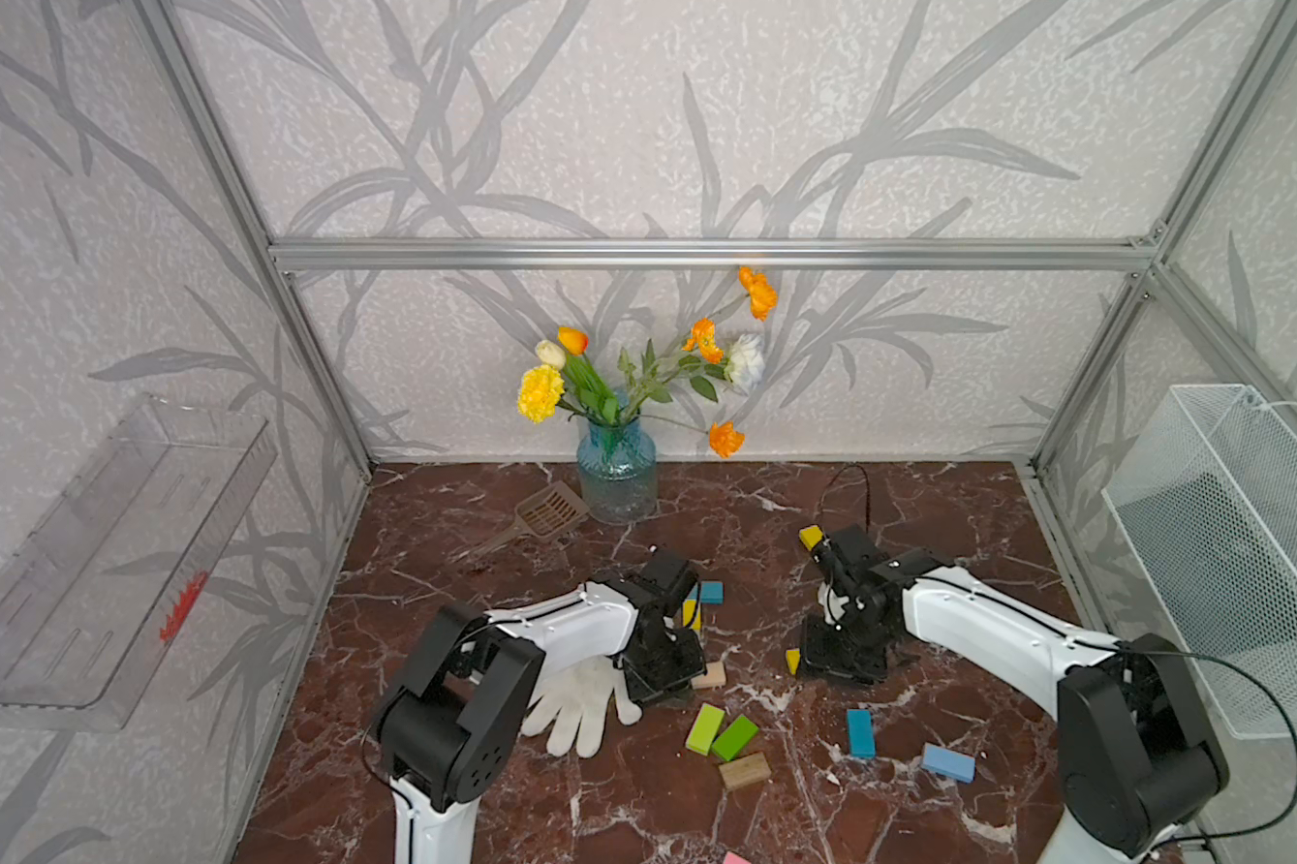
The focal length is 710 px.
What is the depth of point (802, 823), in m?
0.854
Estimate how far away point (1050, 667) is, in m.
0.516
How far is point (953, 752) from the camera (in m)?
0.899
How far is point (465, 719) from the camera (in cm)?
52.0
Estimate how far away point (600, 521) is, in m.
1.150
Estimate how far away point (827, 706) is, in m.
0.950
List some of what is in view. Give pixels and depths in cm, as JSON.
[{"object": "dark wood block", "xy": [751, 769], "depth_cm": 88.2}, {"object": "lime green block", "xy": [708, 720], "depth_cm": 92.5}, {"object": "dark green block", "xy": [733, 741], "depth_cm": 90.7}, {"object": "blue glass vase", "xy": [620, 490], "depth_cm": 106.8}]
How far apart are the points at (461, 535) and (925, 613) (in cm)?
75.0
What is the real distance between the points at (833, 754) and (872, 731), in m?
0.060
